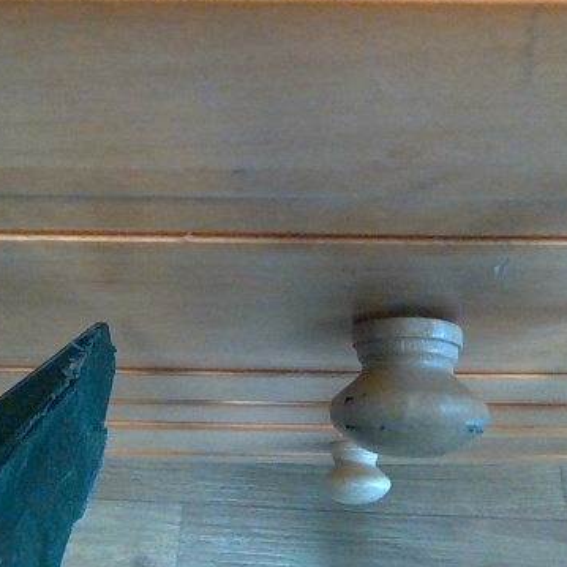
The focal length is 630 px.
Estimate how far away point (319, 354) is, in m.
0.122
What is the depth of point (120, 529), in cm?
38.3
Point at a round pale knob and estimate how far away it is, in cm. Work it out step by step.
Pixel: (354, 482)
Edge pixels: (331, 469), (390, 482)
Apparent size = √((390 - 331)² + (482 - 469)²) = 60 px
True size ≈ 2.1 cm
Depth = focal length × true size / apparent size = 630 × 2.1 / 60 = 22.1 cm
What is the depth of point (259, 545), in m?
0.378
